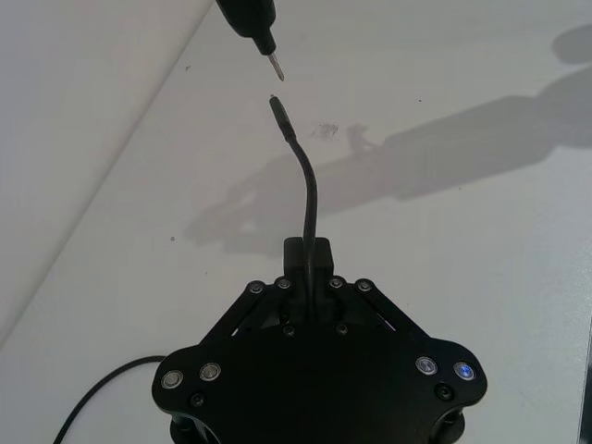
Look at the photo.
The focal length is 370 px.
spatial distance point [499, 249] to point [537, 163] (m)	0.067
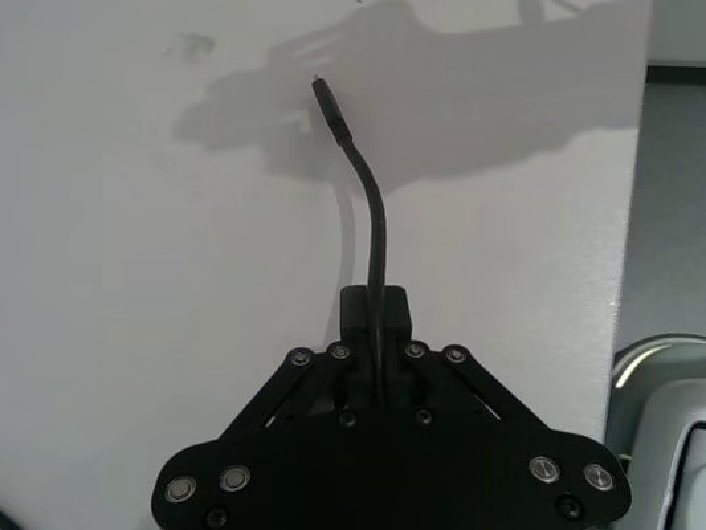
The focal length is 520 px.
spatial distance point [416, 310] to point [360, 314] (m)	0.043
